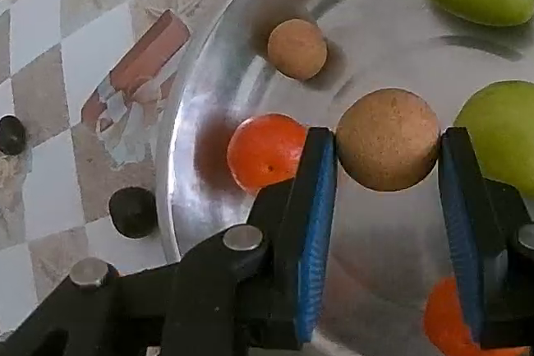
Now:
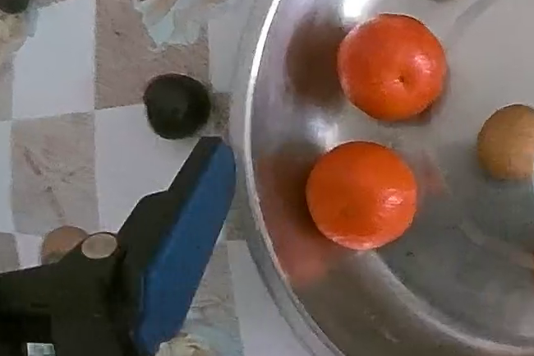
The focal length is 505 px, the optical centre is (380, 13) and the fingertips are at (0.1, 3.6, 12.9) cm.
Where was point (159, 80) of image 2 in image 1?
[118, 193]
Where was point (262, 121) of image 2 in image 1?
[182, 215]
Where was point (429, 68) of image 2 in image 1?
[295, 154]
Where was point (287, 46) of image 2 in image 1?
[193, 153]
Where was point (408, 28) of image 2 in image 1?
[274, 123]
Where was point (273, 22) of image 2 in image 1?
[178, 136]
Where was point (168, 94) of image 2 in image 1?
[125, 204]
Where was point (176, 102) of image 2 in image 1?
[133, 209]
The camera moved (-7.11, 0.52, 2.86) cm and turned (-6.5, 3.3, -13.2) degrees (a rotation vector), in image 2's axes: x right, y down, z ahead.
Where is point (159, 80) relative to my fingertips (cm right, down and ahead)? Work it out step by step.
Same point in image 1: (118, 193)
Lens distortion: too large to triangulate
Depth by eye ~ 18.8 cm
Right of the camera ~ -8.9 cm
Down from the camera ~ 2.7 cm
Offset = (right, down, depth) - fingertips = (-8.9, 2.7, 18.8) - (0.1, 3.6, 12.9) = (-9.0, -0.9, 5.9) cm
Between the fingers? no
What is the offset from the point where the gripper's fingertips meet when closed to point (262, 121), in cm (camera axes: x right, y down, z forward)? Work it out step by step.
Same point in image 1: (182, 215)
Lens distortion: too large to triangulate
Depth by eye ~ 16.6 cm
Right of the camera ~ -4.0 cm
Down from the camera ~ 3.7 cm
Offset = (right, down, depth) - fingertips = (-4.0, 3.7, 16.6) - (0.1, 3.6, 12.9) = (-4.1, 0.1, 3.7) cm
Between the fingers? no
